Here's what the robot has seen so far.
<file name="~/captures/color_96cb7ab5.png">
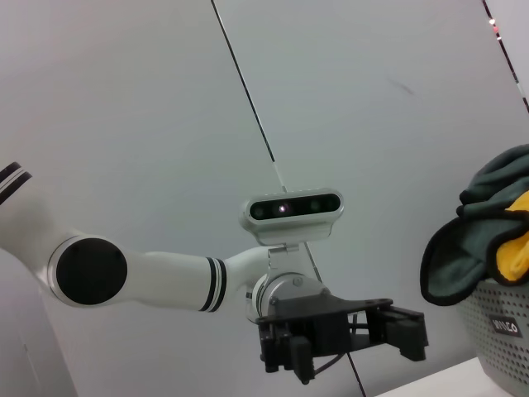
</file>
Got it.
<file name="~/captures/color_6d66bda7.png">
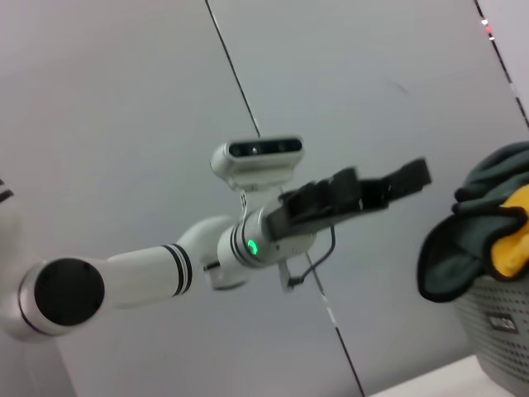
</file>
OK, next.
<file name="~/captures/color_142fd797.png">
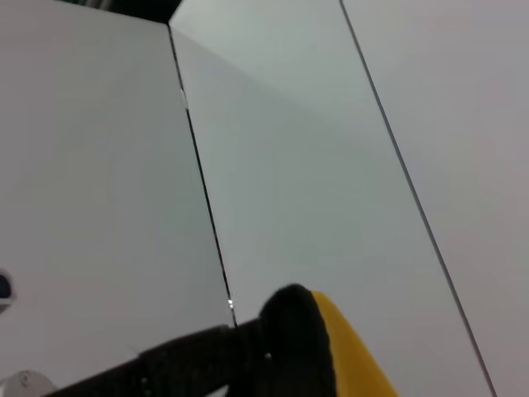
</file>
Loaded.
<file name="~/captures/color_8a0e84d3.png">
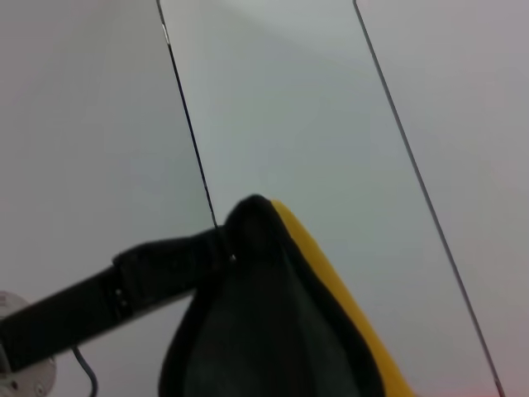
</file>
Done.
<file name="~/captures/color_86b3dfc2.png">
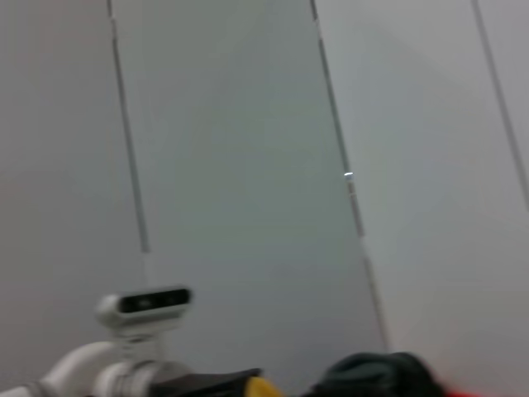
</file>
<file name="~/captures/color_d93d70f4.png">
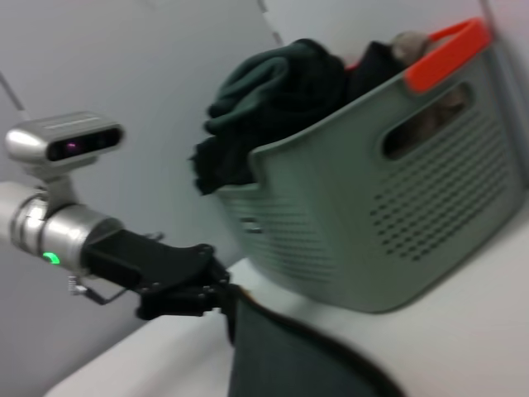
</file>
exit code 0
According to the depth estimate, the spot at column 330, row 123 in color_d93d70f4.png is 16.7 inches from the camera.
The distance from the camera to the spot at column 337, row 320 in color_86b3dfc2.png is 34.6 inches.
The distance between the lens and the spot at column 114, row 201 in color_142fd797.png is 29.2 inches.
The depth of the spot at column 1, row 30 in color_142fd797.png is 29.3 inches.
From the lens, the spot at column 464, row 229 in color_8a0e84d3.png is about 18.5 inches away.
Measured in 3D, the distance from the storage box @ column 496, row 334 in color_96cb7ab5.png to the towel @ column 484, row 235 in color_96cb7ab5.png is 4.5 inches.
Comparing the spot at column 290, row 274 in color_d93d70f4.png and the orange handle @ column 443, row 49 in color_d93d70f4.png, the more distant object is the spot at column 290, row 274 in color_d93d70f4.png.
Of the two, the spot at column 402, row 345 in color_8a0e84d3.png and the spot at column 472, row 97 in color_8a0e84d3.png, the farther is the spot at column 402, row 345 in color_8a0e84d3.png.
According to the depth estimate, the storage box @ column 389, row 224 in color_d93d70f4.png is 18.3 inches from the camera.
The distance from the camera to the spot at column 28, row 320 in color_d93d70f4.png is 28.3 inches.
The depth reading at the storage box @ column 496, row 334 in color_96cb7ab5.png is 22.2 inches.
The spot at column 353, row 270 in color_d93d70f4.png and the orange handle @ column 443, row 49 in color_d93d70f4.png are 8.6 inches apart.
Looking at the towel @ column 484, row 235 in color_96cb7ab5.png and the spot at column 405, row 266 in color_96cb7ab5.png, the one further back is the spot at column 405, row 266 in color_96cb7ab5.png.
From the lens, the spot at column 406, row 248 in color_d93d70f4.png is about 18.7 inches away.
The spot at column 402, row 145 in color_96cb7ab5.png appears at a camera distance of 30.1 inches.
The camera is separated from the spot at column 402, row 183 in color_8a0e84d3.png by 20.4 inches.
